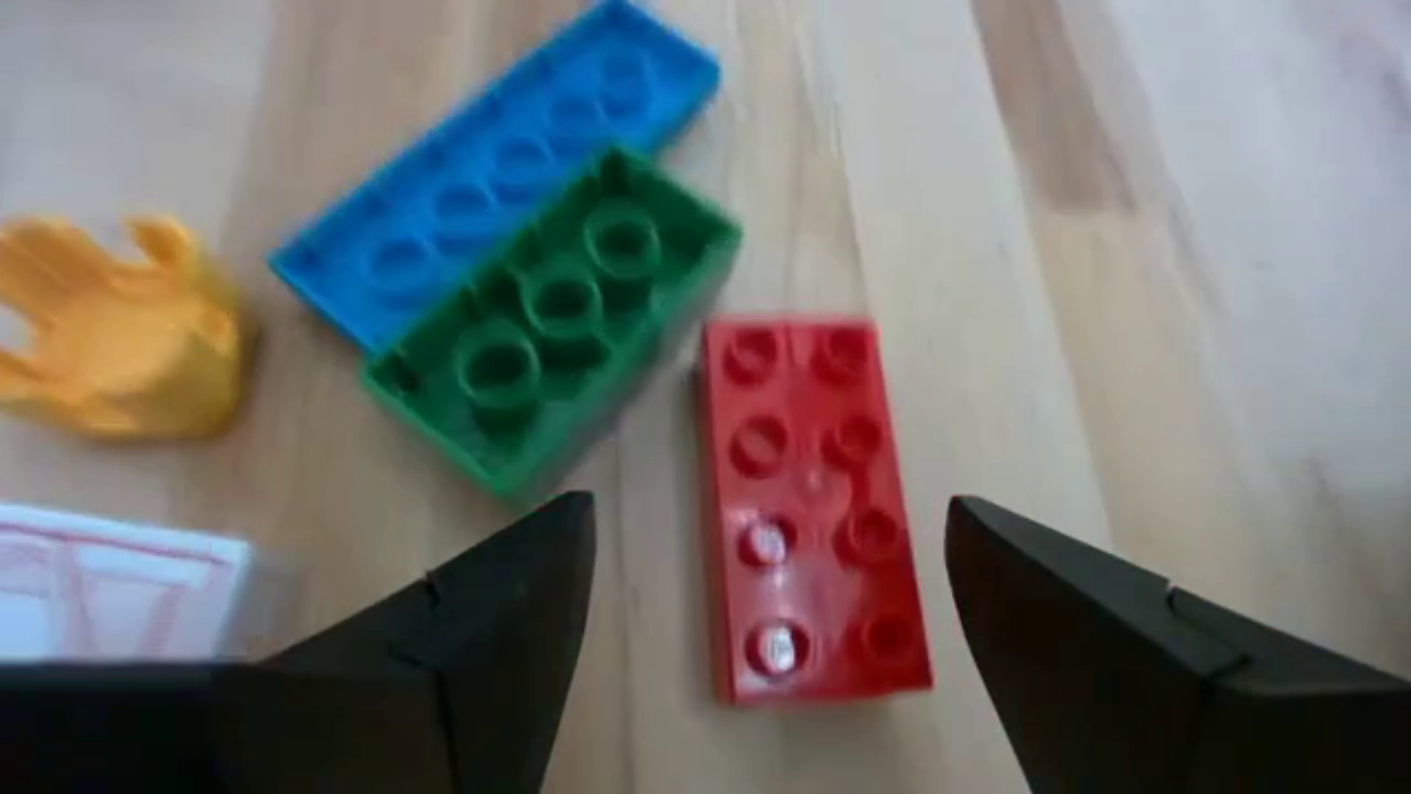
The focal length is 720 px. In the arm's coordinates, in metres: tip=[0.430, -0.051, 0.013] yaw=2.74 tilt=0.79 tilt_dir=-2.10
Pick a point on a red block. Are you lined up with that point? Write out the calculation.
Red block: pixel (814, 501)
Spot straight below the gripper: (768, 529)
Offset right in the image ≈ 0.008 m
Offset up in the image ≈ 0.005 m
Image right, in the arm's axes = (cos(yaw), sin(yaw)) = (cos(2.74), sin(2.74)) = (-0.920, 0.391)
Image up, in the arm's axes = (-sin(yaw), cos(yaw)) = (-0.391, -0.920)
Move = offset right × image right + offset up × image up = 0.008 × (-0.920, 0.391) + 0.005 × (-0.391, -0.920) = (-0.009, -0.001) m
Target = tip + move = (0.430, -0.051) + (-0.009, -0.001) = (0.421, -0.052) m
Length of the move = √((-0.009)² + (-0.001)²) = 0.009 m
Lined up (within 0.02 m)? 0.009 < 0.02, so yes
